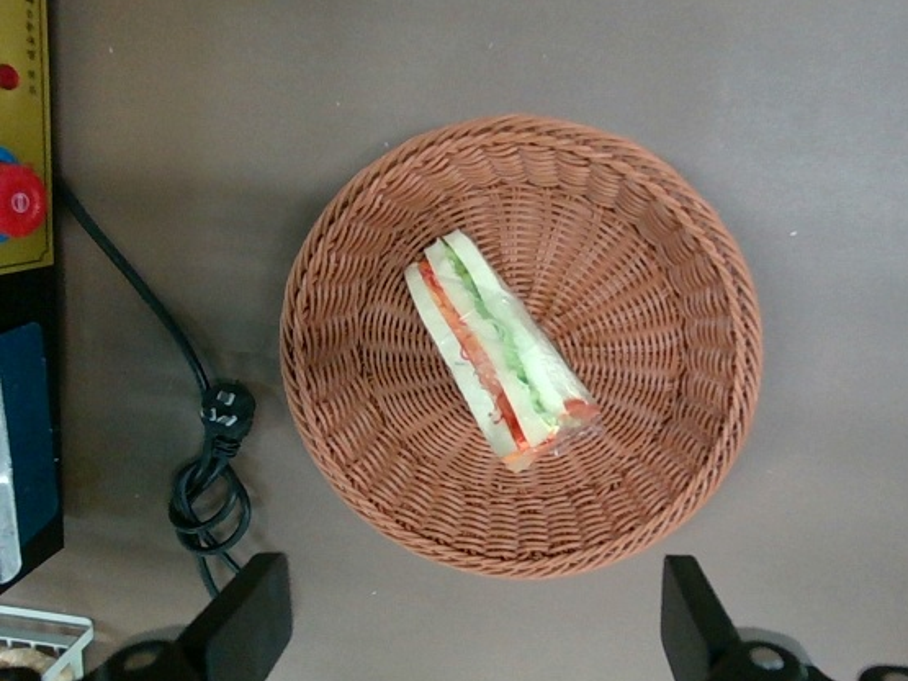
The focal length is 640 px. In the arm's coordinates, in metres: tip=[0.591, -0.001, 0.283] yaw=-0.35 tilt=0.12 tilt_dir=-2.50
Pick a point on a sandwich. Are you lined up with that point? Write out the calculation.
Sandwich: pixel (493, 349)
Going straight down, the gripper lands at: (524, 372)
Error right in the image ≈ -0.018 m
Error up in the image ≈ 0.008 m
Image right, in the arm's axes = (cos(yaw), sin(yaw)) = (cos(-0.35), sin(-0.35)) = (0.939, -0.343)
Image up, in the arm's axes = (-sin(yaw), cos(yaw)) = (0.343, 0.939)
Move = error right × image right + error up × image up = -0.018 × (0.939, -0.343) + 0.008 × (0.343, 0.939) = (-0.014, 0.014) m
Target = tip + move = (0.591, -0.001) + (-0.014, 0.014) = (0.577, 0.013) m
Length of the move = √((-0.014)² + 0.014²) = 0.01980 m
Lined up (within 0.02 m)? 0.01980 < 0.02, so yes
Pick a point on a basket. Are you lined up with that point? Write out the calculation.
Basket: pixel (687, 270)
Going straight down, the gripper lands at: (524, 372)
Error right in the image ≈ 0.095 m
Error up in the image ≈ 0.042 m
Image right, in the arm's axes = (cos(yaw), sin(yaw)) = (cos(-0.35), sin(-0.35)) = (0.939, -0.343)
Image up, in the arm's axes = (-sin(yaw), cos(yaw)) = (0.343, 0.939)
Move = error right × image right + error up × image up = 0.095 × (0.939, -0.343) + 0.042 × (0.343, 0.939) = (0.104, 0.007) m
Target = tip + move = (0.591, -0.001) + (0.104, 0.007) = (0.695, 0.006) m
Length of the move = √(0.104² + 0.007²) = 0.104 m
Lined up (within 0.02 m)? 0.104 ≥ 0.02, so no
